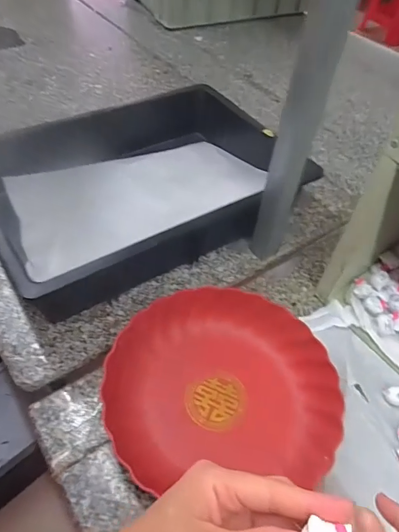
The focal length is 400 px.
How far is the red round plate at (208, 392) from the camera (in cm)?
44.7
